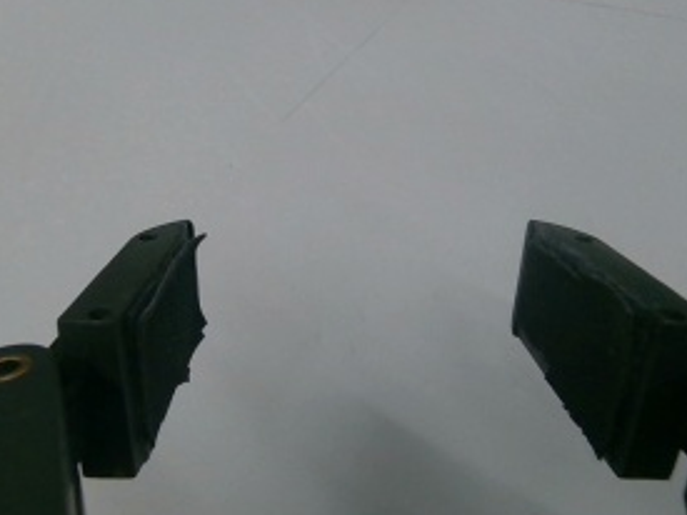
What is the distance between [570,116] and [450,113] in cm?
4.3

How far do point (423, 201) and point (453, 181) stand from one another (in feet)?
0.04

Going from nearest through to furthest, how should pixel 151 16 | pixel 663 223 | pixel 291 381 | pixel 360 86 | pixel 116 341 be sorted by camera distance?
pixel 116 341 < pixel 291 381 < pixel 663 223 < pixel 360 86 < pixel 151 16

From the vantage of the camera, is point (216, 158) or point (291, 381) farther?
point (216, 158)

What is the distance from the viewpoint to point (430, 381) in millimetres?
139

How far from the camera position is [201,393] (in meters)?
0.14

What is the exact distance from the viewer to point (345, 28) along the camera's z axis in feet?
0.82

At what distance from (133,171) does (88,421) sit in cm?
14.5

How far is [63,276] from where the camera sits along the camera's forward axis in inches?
6.57

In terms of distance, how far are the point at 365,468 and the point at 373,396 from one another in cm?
1.8

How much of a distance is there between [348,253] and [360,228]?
0.01m

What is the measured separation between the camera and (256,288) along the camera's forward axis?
0.526 feet

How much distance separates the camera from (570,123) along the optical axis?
19.9 cm

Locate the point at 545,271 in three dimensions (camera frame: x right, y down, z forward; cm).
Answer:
(3.3, 0.2, 9.2)

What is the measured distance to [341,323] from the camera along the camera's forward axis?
0.497 feet

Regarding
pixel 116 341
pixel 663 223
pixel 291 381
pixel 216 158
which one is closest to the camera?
pixel 116 341

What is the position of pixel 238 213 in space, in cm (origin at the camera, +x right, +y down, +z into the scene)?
(-3.5, -1.5, 18.0)

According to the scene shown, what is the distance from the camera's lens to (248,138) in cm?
20.4

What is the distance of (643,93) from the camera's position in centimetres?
20.8

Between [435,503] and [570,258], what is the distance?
6.6 centimetres

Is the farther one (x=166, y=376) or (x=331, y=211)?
(x=331, y=211)

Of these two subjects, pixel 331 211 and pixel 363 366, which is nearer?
pixel 363 366

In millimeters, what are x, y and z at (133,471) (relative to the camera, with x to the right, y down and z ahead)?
(-28, 29, 72)
